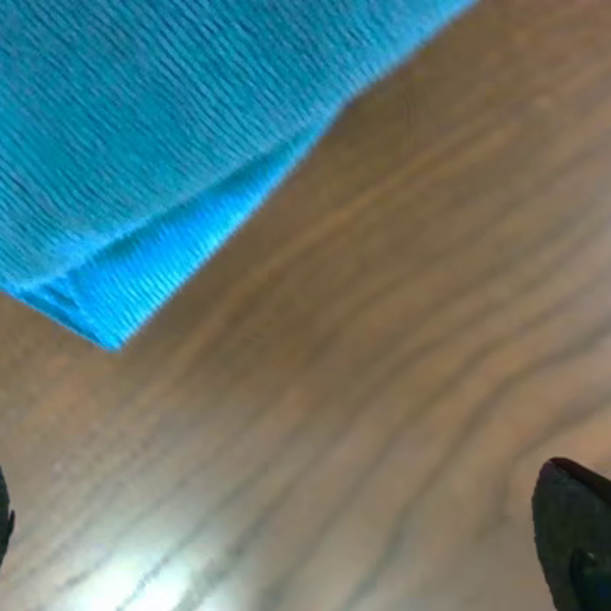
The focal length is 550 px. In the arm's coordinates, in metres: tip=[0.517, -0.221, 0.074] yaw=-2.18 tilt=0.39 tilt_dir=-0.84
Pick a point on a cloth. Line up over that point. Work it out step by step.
Cloth: pixel (85, 129)
Where the gripper would land: (240, 399)
Gap right in the picture ≈ -0.036 m
Gap up in the picture ≈ 0.070 m
Picture right, in the arm's axes = (cos(yaw), sin(yaw)) = (cos(-2.18), sin(-2.18)) = (-0.572, -0.820)
Picture up, in the arm's axes = (-sin(yaw), cos(yaw)) = (0.820, -0.572)
Move = gap right * picture right + gap up * picture up = -0.036 * (-0.572, -0.820) + 0.070 * (0.820, -0.572) = (0.078, -0.011) m
Goal = tip + move = (0.517, -0.221) + (0.078, -0.011) = (0.595, -0.232) m
Distance to move = sqrt(0.078^2 + (-0.011)^2) = 0.079 m
Lined up already (within 0.02 m)? 0.079 >= 0.02, so no
